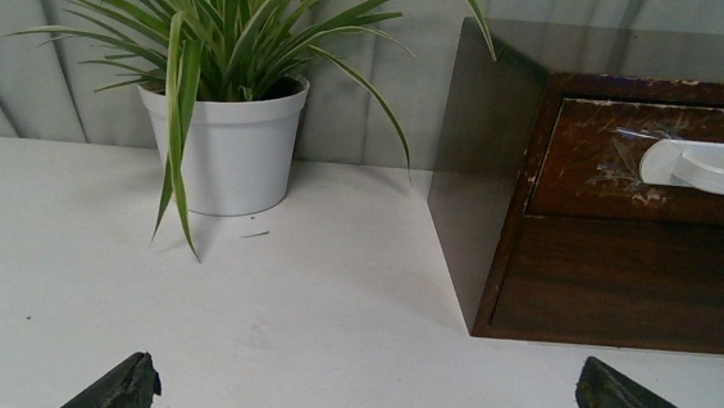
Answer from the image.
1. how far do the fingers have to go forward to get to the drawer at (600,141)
That'd be 9.6 inches.
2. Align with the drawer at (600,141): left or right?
Going by the photo, right.
